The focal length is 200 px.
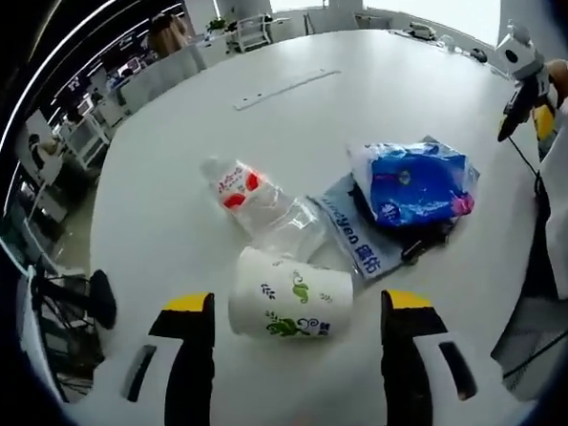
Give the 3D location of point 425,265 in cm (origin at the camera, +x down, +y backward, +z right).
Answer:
(5.4, -16.1, 14.0)

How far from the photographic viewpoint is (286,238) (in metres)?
0.17

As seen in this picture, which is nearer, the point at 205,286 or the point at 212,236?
the point at 205,286

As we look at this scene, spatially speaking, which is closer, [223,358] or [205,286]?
[223,358]

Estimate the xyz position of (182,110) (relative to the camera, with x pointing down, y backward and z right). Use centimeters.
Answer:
(-28.6, -46.9, -29.4)

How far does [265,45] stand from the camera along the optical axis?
7.772ft

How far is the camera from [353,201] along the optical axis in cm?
20.4

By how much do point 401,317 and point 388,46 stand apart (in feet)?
3.23

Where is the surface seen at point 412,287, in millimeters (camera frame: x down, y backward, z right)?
(73, -155, 121)

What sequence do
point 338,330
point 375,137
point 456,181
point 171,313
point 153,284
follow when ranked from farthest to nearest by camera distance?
1. point 375,137
2. point 153,284
3. point 456,181
4. point 338,330
5. point 171,313

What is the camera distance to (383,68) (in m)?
0.41

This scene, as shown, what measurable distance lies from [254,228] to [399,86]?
17.90 inches

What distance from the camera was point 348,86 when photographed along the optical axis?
0.36 metres

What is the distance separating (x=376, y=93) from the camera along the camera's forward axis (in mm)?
335

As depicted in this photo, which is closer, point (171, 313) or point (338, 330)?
point (171, 313)

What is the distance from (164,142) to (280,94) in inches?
11.26

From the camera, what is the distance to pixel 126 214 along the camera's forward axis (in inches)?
11.61

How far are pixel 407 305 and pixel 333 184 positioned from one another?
6.27 inches

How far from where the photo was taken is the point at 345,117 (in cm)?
30.1

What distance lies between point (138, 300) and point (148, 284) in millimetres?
31

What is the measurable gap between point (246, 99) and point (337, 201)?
1.121ft

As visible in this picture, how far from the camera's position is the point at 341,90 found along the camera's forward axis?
35.7 cm

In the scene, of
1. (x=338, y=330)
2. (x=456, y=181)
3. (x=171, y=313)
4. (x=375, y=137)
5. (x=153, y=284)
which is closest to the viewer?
(x=171, y=313)
